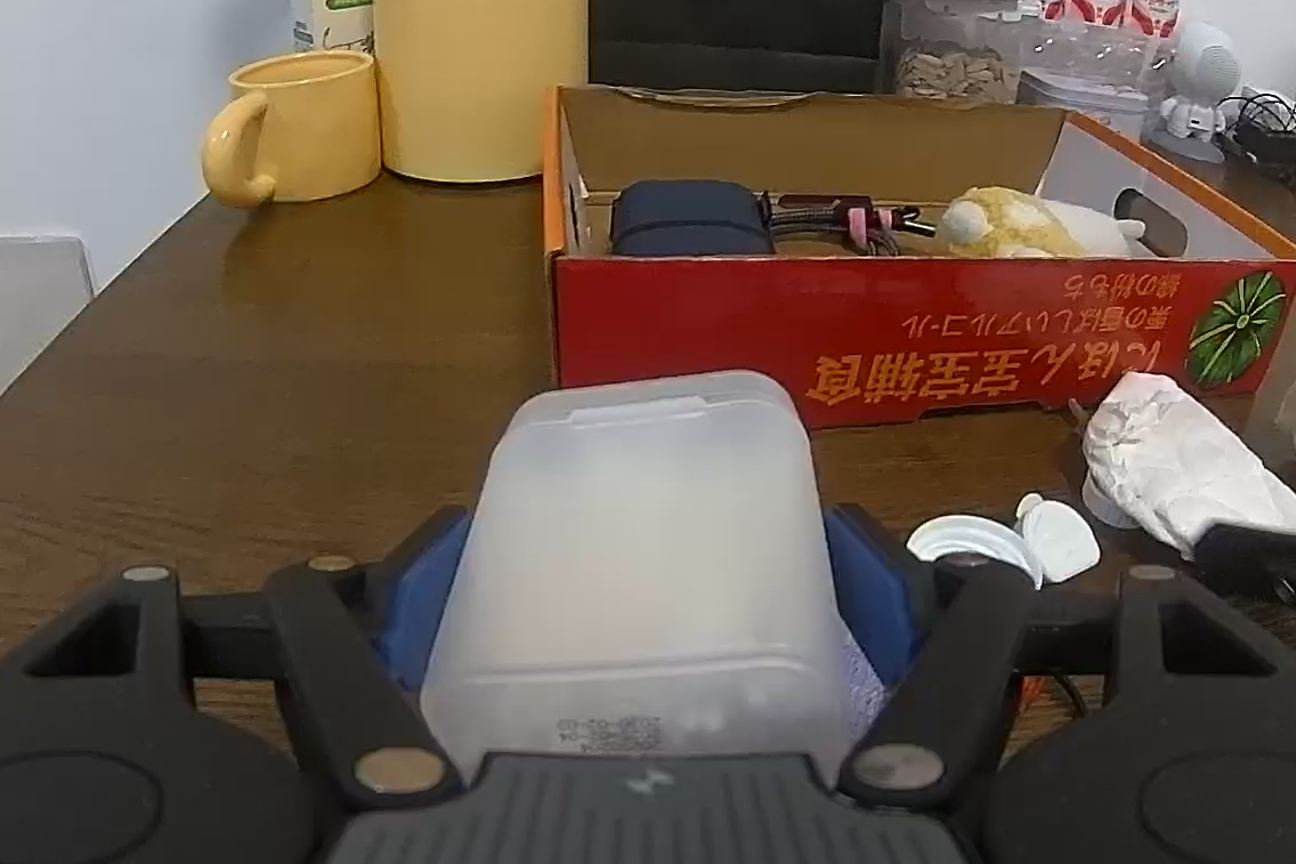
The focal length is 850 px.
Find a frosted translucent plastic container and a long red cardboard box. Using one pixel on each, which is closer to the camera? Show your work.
Frosted translucent plastic container: at (647, 566), depth ≈ 10.9 cm
Long red cardboard box: at (921, 338), depth ≈ 28.5 cm
Compare the depths: 10.9 < 28.5
Answer: frosted translucent plastic container
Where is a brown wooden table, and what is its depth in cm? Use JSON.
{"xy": [293, 349], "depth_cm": 34.3}
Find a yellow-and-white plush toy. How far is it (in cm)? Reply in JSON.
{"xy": [1035, 232], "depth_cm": 34.4}
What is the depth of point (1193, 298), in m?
0.29
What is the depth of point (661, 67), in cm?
62.9
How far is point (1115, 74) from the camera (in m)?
0.68
